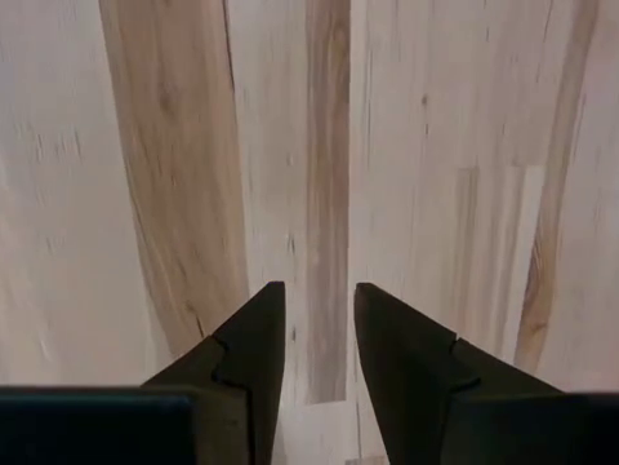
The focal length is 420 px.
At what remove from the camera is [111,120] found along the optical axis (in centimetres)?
15.6

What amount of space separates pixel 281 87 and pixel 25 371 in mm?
169

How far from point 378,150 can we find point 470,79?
4.6 cm

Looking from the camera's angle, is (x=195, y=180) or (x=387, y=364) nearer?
(x=387, y=364)

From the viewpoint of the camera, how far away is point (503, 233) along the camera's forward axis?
0.20 m

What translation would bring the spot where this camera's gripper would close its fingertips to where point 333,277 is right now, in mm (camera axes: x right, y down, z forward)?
(6, 0, 80)

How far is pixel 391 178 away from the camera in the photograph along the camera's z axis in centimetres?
18.0

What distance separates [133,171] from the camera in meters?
0.16

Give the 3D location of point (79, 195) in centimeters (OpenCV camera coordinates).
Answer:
(-9.2, -1.5, 16.2)

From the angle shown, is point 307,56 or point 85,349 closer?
point 307,56

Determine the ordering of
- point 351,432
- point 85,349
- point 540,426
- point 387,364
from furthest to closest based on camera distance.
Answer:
point 351,432 > point 85,349 > point 387,364 > point 540,426

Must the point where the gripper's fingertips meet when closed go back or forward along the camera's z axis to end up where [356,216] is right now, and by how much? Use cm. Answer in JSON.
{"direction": "forward", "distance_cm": 7.3}

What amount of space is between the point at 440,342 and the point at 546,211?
6.00 inches

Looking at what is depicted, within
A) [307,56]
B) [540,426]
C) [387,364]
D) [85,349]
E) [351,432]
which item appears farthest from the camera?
[351,432]

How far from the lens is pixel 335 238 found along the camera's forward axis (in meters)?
0.18

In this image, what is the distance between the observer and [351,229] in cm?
18.4

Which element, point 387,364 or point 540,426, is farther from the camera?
point 387,364

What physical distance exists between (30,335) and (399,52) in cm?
19.6

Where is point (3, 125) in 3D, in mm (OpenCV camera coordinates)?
(-115, -40, 150)

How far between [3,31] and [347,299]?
170mm

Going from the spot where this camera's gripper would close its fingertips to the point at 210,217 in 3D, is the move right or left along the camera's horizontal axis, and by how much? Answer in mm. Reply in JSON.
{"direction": "left", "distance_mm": 46}

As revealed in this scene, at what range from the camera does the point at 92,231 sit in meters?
0.17

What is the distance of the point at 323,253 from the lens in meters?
0.19

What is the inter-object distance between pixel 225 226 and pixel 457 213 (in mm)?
103

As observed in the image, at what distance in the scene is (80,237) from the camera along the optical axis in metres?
0.17

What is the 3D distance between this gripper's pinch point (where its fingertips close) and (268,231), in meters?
0.07

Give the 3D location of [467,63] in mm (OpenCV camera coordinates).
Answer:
(63, -67, 171)
